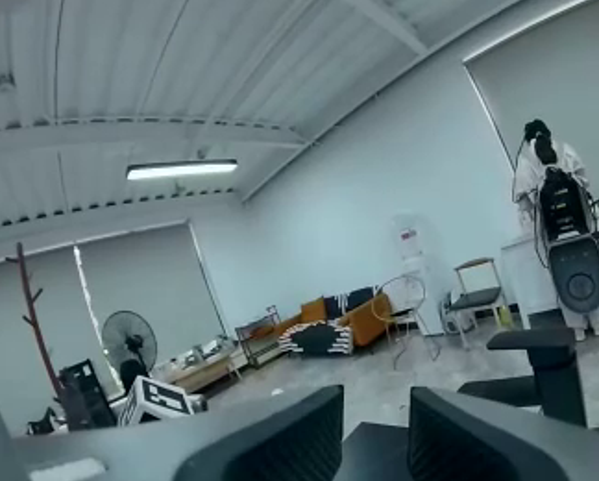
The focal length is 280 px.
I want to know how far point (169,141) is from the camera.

Looks like 8.6 ft.

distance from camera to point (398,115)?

Its depth is about 9.3 ft.

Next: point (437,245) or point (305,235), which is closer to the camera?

I'd say point (437,245).

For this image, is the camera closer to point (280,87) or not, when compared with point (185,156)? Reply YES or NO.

YES

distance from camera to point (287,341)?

Approximately 12.8 ft.

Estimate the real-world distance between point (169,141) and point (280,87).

It comes to 3.9 ft.

